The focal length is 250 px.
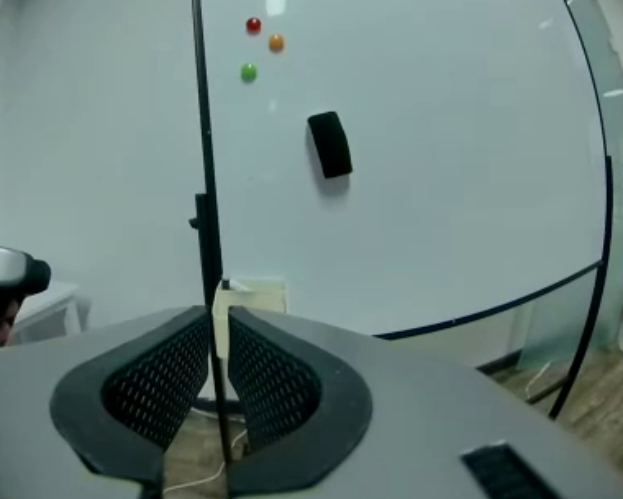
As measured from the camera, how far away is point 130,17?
59.3cm

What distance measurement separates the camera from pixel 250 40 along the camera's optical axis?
35.7 cm

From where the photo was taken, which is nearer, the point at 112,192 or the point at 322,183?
the point at 322,183

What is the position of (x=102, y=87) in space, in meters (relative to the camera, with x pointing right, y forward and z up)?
(-0.891, 0.663, 0.688)

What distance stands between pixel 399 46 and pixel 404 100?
4.59 inches

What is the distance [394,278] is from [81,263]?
4.100 feet

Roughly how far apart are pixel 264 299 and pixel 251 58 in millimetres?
451

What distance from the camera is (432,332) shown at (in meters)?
0.582

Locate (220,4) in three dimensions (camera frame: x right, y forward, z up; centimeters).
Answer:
(-14.9, 32.2, 49.3)

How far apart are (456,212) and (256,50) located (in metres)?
0.518

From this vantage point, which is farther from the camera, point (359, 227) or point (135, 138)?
point (135, 138)

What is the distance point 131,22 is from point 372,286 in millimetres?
1400

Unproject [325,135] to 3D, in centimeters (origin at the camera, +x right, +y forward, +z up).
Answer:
(3.2, 40.3, 19.0)

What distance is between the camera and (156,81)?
2.334 ft

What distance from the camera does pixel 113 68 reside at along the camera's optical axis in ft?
2.132

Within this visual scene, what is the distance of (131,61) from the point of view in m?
0.662

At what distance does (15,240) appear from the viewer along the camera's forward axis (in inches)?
29.73

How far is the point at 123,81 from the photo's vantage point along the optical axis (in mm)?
679

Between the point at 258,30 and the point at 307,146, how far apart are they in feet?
0.846

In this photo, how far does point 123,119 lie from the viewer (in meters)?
0.725

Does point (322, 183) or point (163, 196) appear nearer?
point (322, 183)
